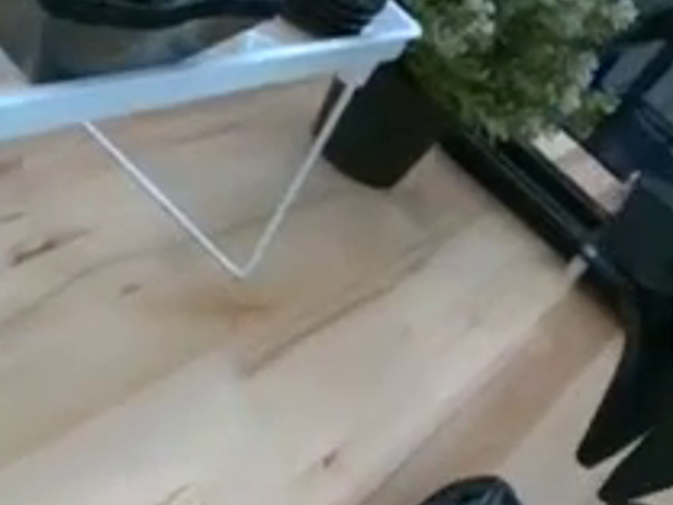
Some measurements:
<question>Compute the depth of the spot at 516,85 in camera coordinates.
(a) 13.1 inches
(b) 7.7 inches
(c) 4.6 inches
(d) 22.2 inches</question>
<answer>d</answer>
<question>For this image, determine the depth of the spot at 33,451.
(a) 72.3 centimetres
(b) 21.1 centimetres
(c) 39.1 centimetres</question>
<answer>c</answer>
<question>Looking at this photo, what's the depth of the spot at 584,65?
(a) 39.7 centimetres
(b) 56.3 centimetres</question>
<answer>b</answer>
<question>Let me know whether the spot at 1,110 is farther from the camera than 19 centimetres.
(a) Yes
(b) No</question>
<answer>a</answer>
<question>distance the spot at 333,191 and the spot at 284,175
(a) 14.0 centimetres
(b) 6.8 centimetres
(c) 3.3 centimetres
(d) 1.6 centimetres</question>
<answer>c</answer>
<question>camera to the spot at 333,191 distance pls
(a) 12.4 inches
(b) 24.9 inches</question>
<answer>b</answer>
